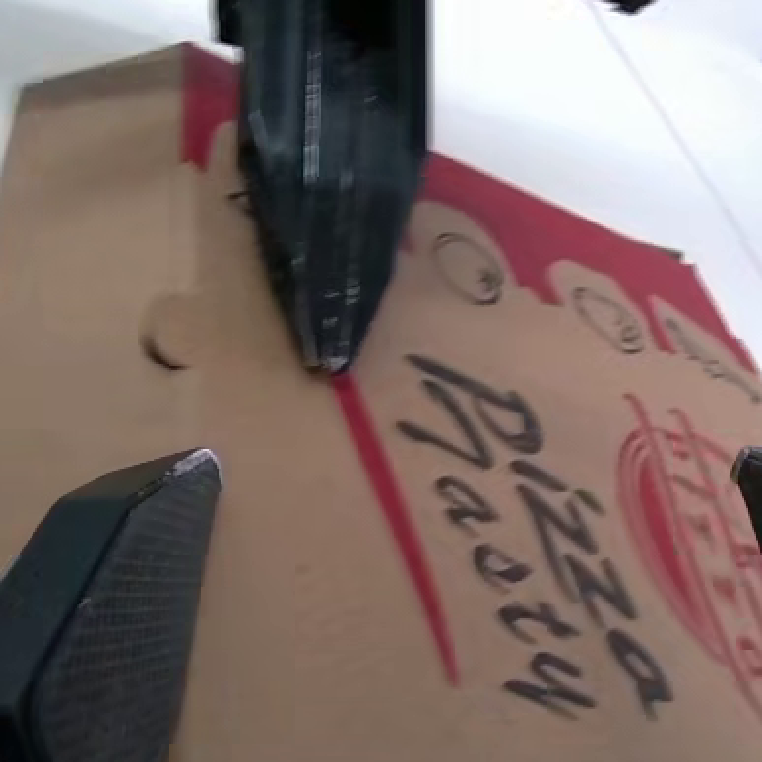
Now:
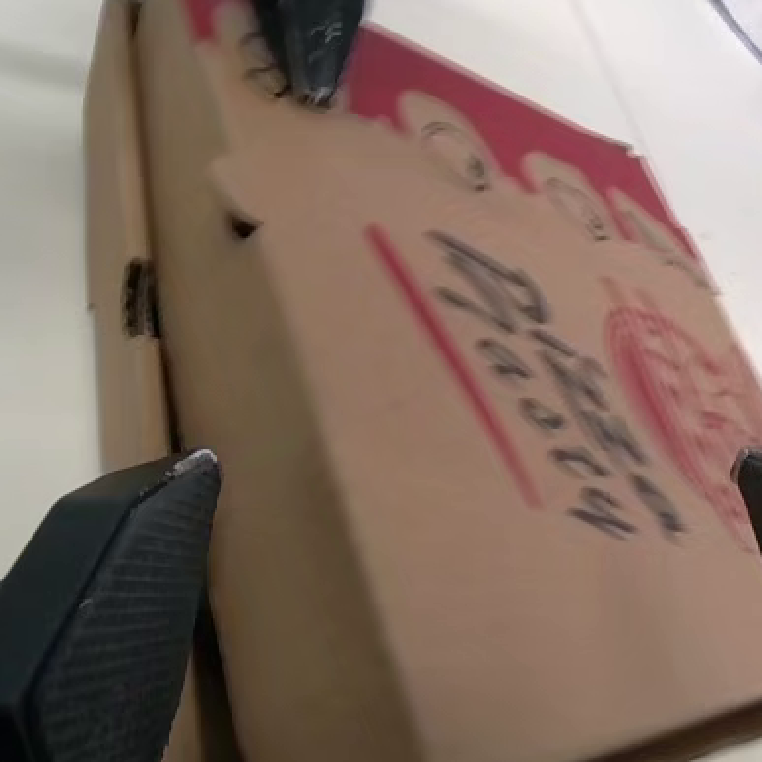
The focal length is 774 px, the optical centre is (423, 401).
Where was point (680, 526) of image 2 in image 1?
[664, 694]
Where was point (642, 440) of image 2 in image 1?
[638, 587]
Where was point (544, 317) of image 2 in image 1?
[535, 446]
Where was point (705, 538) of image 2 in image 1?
[700, 707]
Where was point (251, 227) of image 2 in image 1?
[178, 367]
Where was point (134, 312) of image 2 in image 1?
moved
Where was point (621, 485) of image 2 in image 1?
[591, 646]
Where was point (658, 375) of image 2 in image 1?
[679, 505]
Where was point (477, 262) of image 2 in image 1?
[459, 389]
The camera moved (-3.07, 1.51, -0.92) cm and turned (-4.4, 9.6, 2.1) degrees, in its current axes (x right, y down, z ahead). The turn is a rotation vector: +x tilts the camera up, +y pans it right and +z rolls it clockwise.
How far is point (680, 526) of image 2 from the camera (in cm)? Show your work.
In image 1: (664, 694)
Lens distortion: small
With the camera's turn undone = (664, 694) rotated by (4.4, -9.6, -2.1) degrees = (532, 612)
Disparity in x = 532 - 680 = -148 px
Pixels from centre = 532 - 423 = 109 px
Depth = (focal length * move right - pixels from centre * move ahead) / disparity = (774 * (-3.07) - 109 * (-0.92)) / (-148) = (-2376.18 - (-100.28)) / (-148) = -2275.9 / (-148) = 15.4 cm
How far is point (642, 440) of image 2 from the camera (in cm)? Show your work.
In image 1: (638, 587)
Lens distortion: small
With the camera's turn undone = (638, 587) rotated by (4.4, -9.6, -2.1) degrees = (506, 515)
Disparity in x = 506 - 642 = -136 px
Pixels from centre = 506 - 423 = 83 px
Depth = (focal length * move right - pixels from centre * move ahead) / disparity = (774 * (-3.07) - 83 * (-0.92)) / (-136) = (-2376.18 - (-76.36)) / (-136) = -2299.82 / (-136) = 16.9 cm
